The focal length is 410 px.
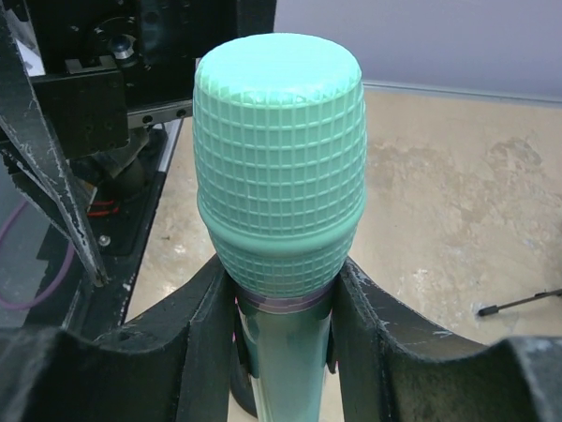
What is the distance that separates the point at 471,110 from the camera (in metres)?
0.633

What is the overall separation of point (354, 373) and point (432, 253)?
46.0 centimetres

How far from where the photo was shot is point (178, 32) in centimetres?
19.1

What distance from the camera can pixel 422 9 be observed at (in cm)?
59.2

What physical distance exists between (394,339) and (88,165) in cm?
45.1

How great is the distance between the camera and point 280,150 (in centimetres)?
8.4

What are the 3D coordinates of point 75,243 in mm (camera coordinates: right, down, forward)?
(-84, 13, 167)

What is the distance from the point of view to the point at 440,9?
1.930ft

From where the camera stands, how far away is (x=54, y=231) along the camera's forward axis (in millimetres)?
530

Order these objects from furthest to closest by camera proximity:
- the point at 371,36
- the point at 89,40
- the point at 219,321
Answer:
the point at 371,36, the point at 89,40, the point at 219,321

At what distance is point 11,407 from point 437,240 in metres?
0.545

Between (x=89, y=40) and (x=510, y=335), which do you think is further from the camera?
(x=510, y=335)

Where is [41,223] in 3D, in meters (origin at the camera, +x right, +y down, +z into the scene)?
(-0.314, 0.016, 0.536)

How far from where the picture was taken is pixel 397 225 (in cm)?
53.7

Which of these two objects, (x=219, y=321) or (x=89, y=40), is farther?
(x=89, y=40)

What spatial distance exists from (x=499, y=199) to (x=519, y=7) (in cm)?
27.8

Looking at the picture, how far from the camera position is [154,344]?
0.067 m

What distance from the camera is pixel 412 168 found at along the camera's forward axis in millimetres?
580

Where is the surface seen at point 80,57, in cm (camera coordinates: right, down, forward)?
(-9.2, -7.0, 18.6)

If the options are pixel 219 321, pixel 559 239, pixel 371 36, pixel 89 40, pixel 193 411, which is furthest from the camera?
pixel 371 36

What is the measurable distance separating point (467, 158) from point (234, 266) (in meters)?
0.565

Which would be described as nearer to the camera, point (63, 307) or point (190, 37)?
point (190, 37)

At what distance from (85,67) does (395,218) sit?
0.436 meters
